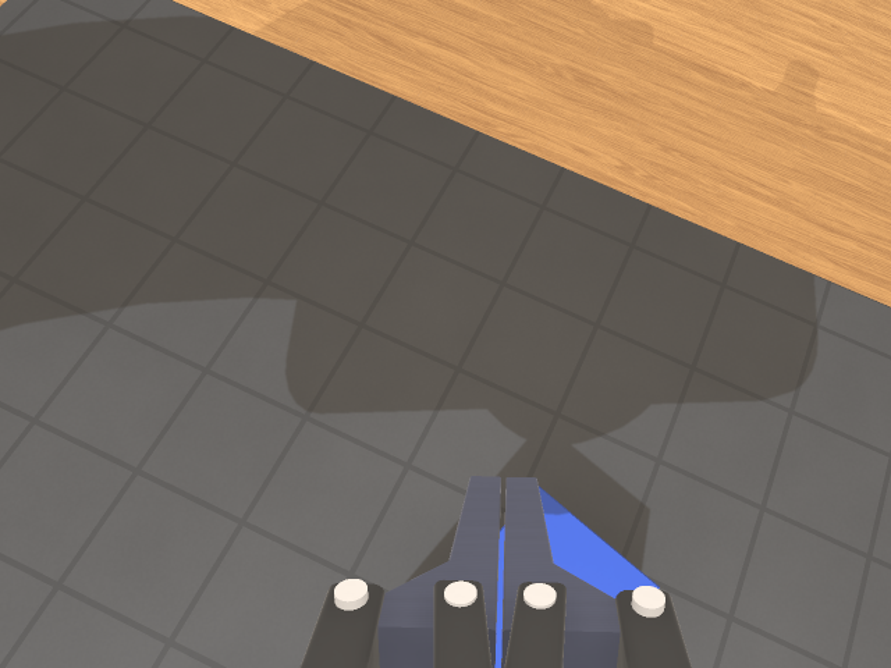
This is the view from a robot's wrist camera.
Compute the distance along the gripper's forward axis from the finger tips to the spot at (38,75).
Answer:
13.2 centimetres
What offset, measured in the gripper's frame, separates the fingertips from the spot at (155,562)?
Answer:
8.5 centimetres left, 3.9 centimetres down and 3.0 centimetres forward
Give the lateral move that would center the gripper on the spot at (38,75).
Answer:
14.7 centimetres left
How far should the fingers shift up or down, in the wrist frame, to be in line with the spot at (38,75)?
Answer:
6.6 centimetres up
